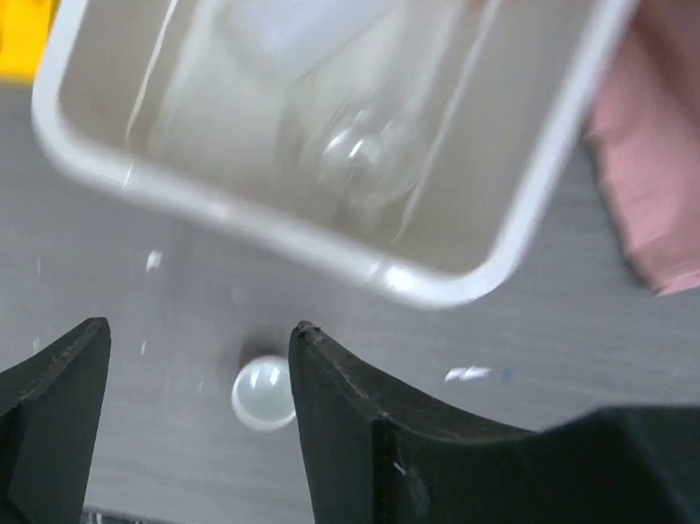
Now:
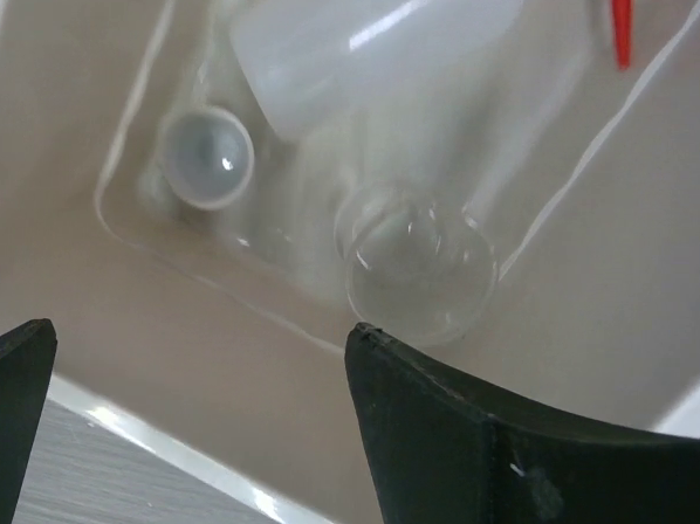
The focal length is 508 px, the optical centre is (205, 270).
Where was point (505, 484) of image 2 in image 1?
on the gripper
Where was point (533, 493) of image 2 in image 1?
on the gripper
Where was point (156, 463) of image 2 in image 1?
hidden
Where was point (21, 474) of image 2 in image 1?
on the gripper
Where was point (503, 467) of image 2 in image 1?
on the gripper
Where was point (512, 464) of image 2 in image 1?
on the gripper
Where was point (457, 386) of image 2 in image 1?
on the gripper
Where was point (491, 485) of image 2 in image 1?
on the gripper
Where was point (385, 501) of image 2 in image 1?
on the gripper
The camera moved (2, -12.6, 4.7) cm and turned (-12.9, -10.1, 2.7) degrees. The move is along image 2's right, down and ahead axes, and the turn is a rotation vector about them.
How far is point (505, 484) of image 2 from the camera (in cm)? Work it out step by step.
Same point in image 1: it moves with the camera, so can't triangulate
Depth by eye ≈ 7.0 cm
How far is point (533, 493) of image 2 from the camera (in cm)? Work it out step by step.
Same point in image 1: it moves with the camera, so can't triangulate
Depth by eye ≈ 6.4 cm
